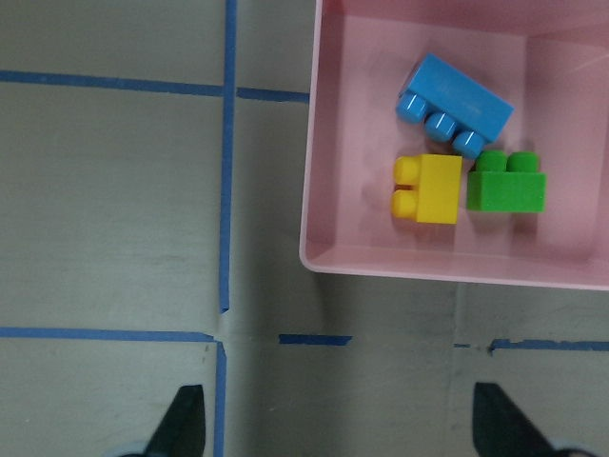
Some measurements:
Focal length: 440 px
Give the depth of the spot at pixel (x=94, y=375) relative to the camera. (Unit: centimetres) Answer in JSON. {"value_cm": 43.1}
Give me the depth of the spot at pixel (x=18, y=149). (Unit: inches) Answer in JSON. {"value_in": 15.9}
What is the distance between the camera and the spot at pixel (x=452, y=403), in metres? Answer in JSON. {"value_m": 0.466}
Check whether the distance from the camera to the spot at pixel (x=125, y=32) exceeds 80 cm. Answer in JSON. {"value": false}
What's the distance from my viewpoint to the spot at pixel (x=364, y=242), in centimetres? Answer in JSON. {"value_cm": 43.9}
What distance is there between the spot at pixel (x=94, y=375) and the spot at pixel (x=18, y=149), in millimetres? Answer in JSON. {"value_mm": 225}
